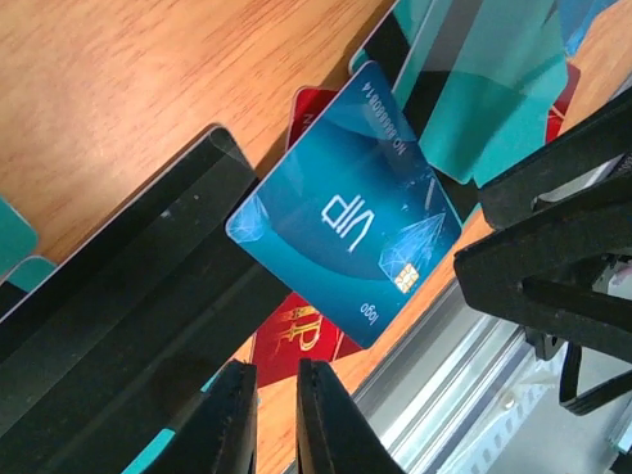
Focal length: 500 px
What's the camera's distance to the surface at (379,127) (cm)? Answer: 13.1cm.
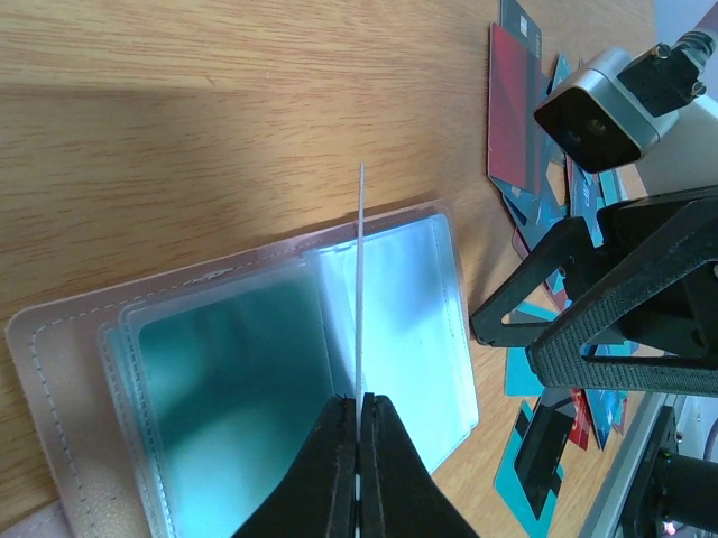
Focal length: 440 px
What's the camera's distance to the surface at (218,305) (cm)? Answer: 10.8cm.
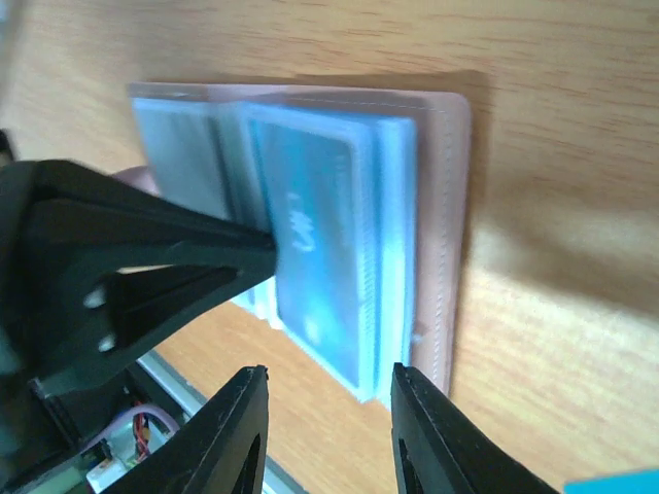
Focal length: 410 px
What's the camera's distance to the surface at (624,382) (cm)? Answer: 9.6cm.
